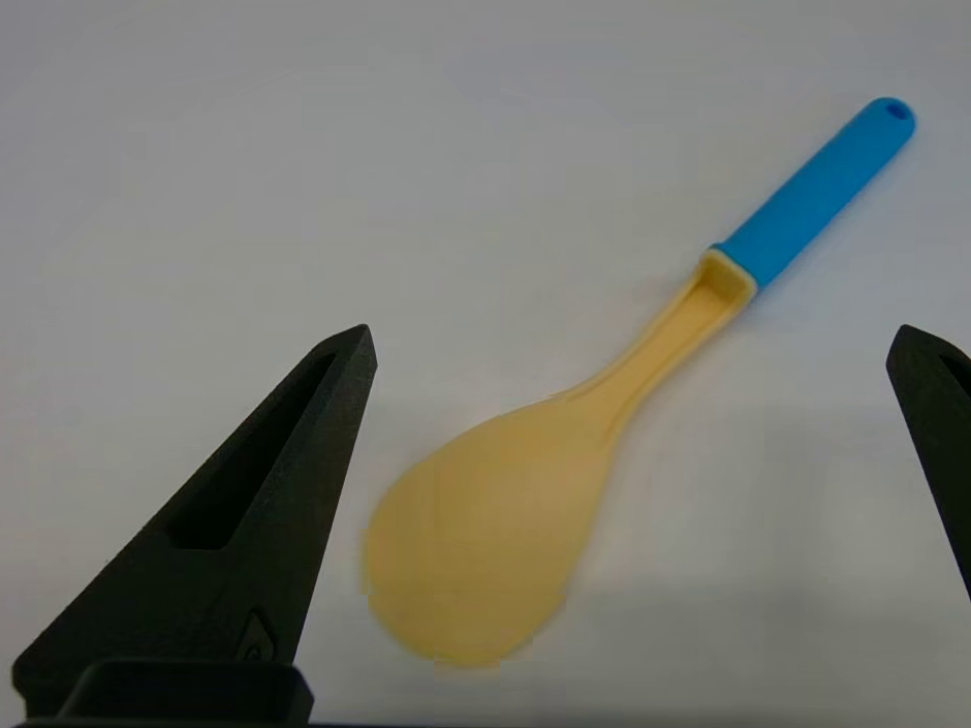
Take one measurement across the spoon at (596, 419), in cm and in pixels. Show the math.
Physical size ≈ 22.4 cm
Edge pixels: (391, 635), (900, 102)
Size in the image = √((900 - 391)² + (635 - 102)²) = 737 px
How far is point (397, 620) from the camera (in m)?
0.171
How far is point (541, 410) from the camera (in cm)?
18.8
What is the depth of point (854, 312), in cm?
20.0
